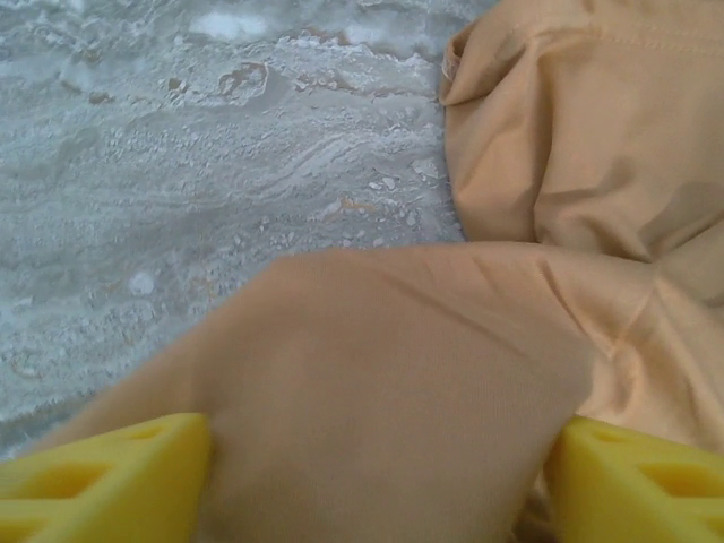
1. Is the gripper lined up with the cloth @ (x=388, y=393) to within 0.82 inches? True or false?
true
